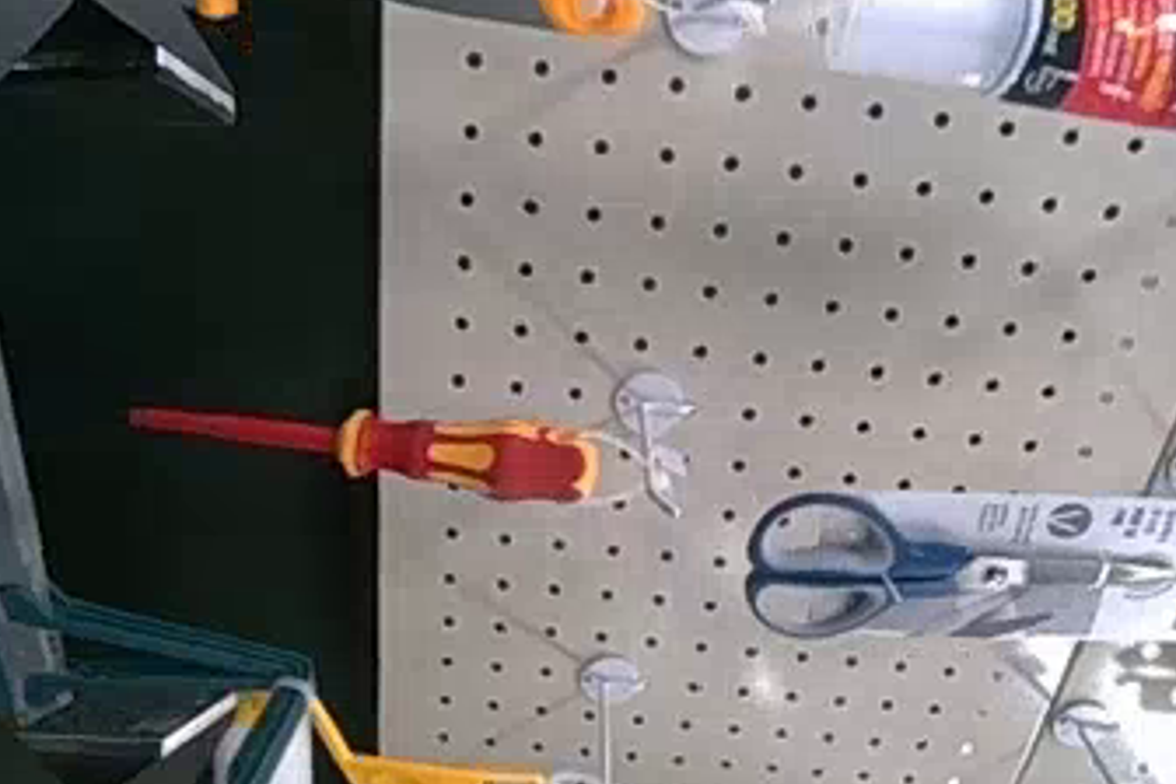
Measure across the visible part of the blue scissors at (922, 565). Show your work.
Physical size ≈ 16.9 cm
Endpoints: (754, 565), (1170, 565)
Apparent size = 1170 − 754 = 416 px
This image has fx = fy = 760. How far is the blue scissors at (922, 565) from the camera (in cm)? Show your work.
Depth = focal length × physical size ÷ apparent size = 760 × 16.9 ÷ 416 = 30.9 cm
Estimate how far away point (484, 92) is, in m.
0.33
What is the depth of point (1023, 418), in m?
0.38
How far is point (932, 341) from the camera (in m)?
0.36
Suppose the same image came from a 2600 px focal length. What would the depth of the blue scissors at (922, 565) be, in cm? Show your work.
Depth = focal length × physical size ÷ apparent size = 2600 × 16.9 ÷ 416 = 105.6 cm
